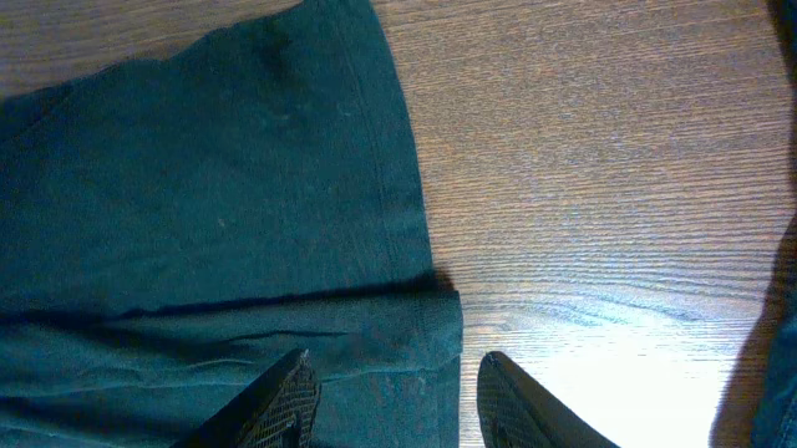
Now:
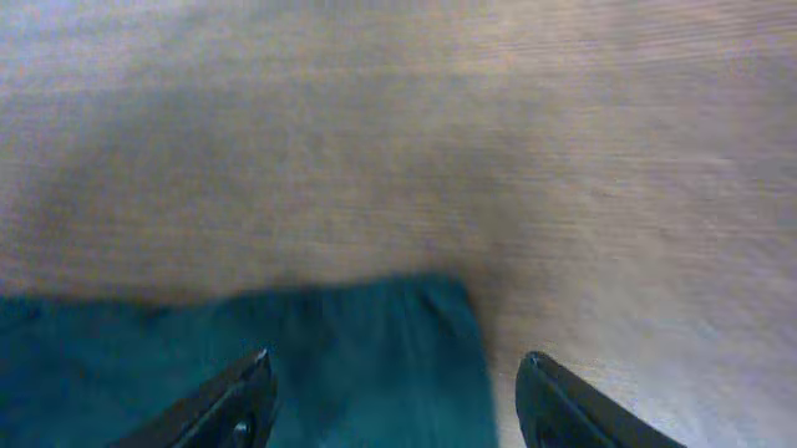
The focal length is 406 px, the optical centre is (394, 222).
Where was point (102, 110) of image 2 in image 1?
out of view
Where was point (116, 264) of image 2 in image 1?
[121, 50]
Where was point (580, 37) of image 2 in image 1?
out of view
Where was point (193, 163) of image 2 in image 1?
out of view
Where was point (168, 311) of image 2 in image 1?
[174, 69]
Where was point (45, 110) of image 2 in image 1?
out of view
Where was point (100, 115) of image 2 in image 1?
out of view
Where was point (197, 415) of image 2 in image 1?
on the gripper
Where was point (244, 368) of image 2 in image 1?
on the gripper
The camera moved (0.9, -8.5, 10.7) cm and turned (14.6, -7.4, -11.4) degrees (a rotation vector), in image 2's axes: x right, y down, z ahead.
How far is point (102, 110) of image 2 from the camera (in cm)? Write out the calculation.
In image 1: out of view, so can't triangulate
Depth ≈ 20.4 cm
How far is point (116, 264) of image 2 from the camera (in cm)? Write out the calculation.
In image 1: (121, 50)
Lens distortion: small
With the camera's turn undone = (121, 50) rotated by (-14.6, 7.4, 11.4) degrees = (232, 131)
Shift in y = 131 − 264 = -133 px
Pixels from centre = 131 − 222 = -91 px
Depth = (focal length × move down − pixels from centre × move ahead) / shift = (406 × (-8.5) − (-91) × 10.7) / (-133) = (-3451 − (-973.7)) / (-133) = -2477.3 / (-133) = 18.6 cm
